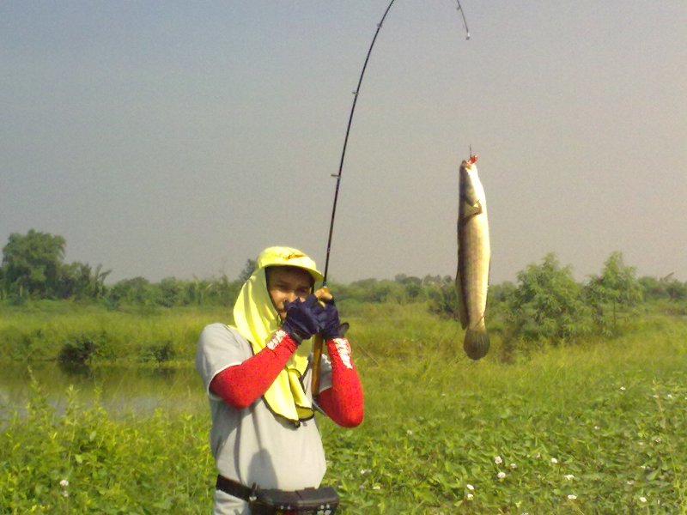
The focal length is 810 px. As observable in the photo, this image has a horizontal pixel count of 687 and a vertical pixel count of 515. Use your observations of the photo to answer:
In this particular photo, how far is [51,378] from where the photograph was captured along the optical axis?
1855 cm

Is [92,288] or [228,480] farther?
[92,288]

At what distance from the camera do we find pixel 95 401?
5629 millimetres

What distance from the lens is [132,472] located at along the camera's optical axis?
17.4 ft

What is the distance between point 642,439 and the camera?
6.27 metres

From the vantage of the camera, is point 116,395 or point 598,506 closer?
point 598,506

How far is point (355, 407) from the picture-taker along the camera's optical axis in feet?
8.00

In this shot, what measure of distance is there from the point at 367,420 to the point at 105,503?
308 centimetres

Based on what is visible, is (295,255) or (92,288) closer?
(295,255)

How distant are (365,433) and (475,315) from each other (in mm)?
5201

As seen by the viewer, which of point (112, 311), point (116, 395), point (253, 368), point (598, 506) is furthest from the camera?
point (112, 311)

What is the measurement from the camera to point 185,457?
5.59m

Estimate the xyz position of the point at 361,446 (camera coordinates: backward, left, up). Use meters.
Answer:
(-6.45, -0.15, -1.50)

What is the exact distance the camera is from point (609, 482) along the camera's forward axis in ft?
17.1

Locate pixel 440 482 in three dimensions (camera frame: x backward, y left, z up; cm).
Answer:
(-545, -65, -151)

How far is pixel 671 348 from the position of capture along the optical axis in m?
15.0

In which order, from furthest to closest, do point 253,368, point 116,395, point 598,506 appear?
point 116,395 → point 598,506 → point 253,368

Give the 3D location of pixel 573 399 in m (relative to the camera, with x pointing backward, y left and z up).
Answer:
(-8.05, -2.28, -1.41)

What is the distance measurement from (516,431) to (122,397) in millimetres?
3891

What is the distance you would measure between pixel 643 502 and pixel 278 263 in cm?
315

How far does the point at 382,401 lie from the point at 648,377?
11.7 ft

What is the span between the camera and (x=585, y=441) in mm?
6336

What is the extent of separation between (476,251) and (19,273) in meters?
44.1
